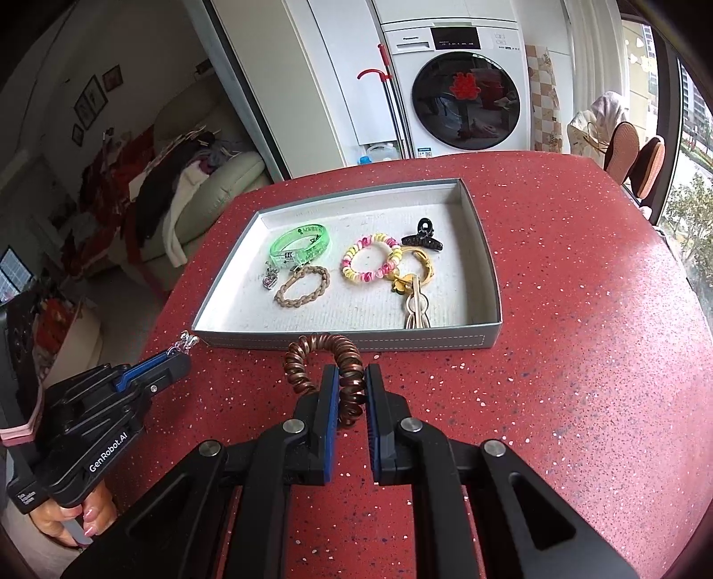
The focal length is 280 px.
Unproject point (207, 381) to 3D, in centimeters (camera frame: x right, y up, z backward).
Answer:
(-15.0, -8.2, -25.6)

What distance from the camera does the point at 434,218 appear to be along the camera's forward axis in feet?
0.999

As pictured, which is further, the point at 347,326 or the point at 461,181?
the point at 461,181

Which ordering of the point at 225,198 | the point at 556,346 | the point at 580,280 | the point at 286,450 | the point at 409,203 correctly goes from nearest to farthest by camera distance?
the point at 286,450 < the point at 556,346 < the point at 580,280 < the point at 409,203 < the point at 225,198

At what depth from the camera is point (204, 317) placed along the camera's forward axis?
274mm

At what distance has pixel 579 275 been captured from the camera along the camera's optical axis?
0.665ft

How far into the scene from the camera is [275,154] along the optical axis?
1.031 meters

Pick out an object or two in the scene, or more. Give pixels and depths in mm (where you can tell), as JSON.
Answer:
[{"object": "brown coil hair tie", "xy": [332, 361]}, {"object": "grey shallow box", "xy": [357, 342]}, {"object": "pink-yellow coil tie", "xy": [371, 263]}, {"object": "silver charm", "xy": [270, 279], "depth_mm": 308}, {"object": "silver earring", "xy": [187, 342], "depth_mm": 190}, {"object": "green bangle", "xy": [301, 245]}]

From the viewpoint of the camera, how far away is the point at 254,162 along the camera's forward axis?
1021 millimetres

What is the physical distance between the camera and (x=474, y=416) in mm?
169

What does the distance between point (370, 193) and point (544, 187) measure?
0.842ft

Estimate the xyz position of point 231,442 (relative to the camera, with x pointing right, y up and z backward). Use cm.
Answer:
(-10.5, -12.3, -20.6)

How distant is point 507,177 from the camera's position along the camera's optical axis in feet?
1.077

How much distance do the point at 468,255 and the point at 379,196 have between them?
0.142 m

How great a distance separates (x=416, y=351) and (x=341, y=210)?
226mm

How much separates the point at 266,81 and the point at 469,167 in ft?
2.876

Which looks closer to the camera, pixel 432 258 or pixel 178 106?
pixel 432 258

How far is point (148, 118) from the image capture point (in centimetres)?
128.0
